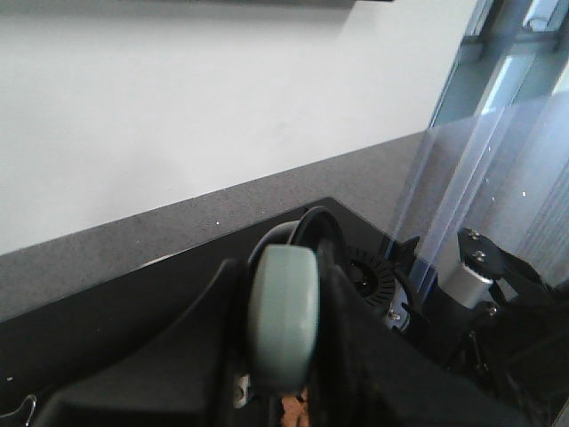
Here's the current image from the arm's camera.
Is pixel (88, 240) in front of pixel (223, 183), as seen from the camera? yes
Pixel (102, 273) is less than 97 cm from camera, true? yes
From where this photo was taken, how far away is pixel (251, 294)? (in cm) 9.9 cm
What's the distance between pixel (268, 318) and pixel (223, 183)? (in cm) 62.7 cm
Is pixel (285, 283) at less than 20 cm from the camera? yes
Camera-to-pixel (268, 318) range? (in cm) 9.1 cm
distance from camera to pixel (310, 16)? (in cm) 64.0 cm
